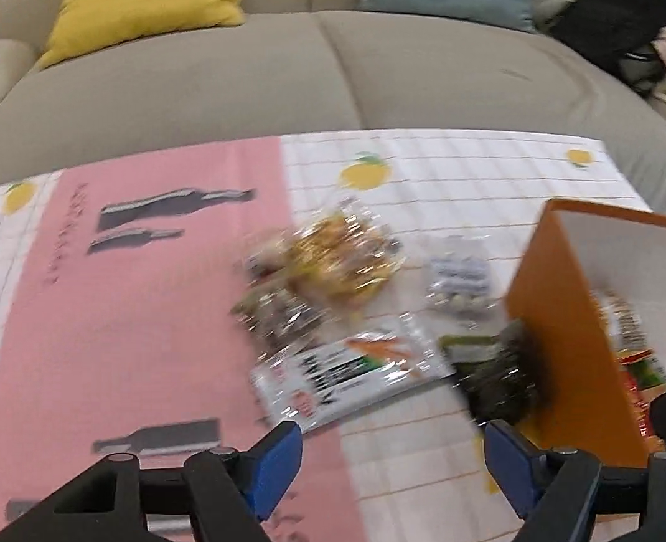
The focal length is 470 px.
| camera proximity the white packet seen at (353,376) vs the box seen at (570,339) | the box |
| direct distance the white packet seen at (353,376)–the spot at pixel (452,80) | 59 cm |
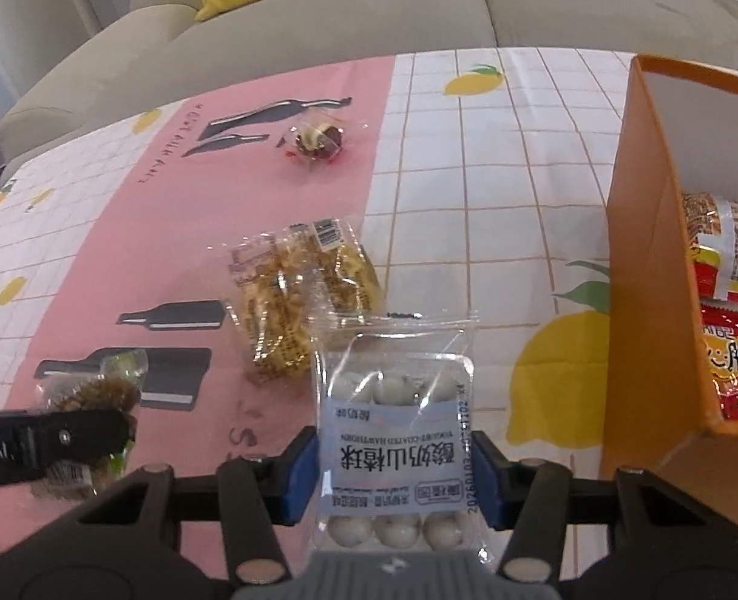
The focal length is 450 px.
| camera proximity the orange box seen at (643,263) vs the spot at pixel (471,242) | the orange box seen at (643,263) |
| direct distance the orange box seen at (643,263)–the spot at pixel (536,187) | 15 cm |
